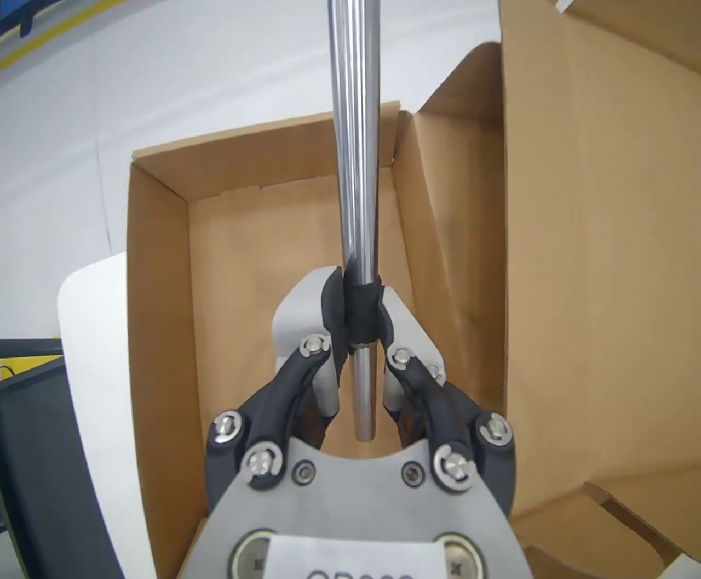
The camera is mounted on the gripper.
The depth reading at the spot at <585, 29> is 0.144 metres.
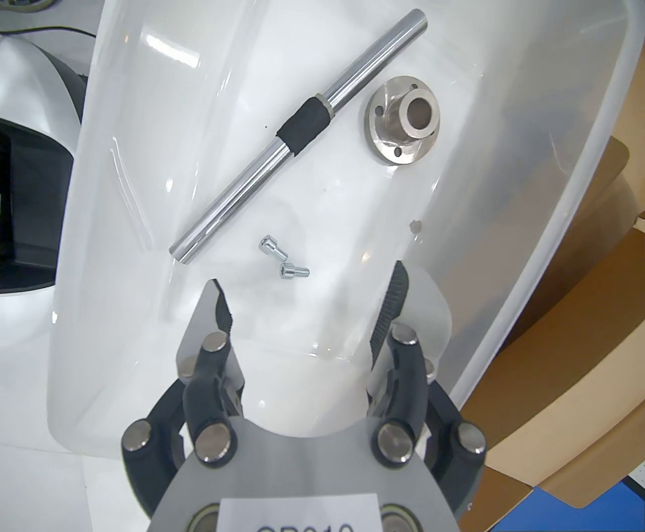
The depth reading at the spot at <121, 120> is 0.145 metres.
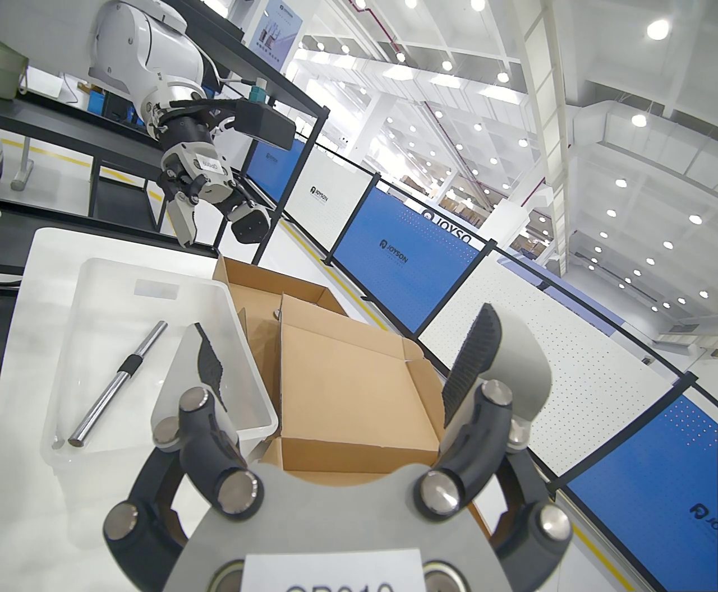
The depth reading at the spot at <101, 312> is 0.390 metres.
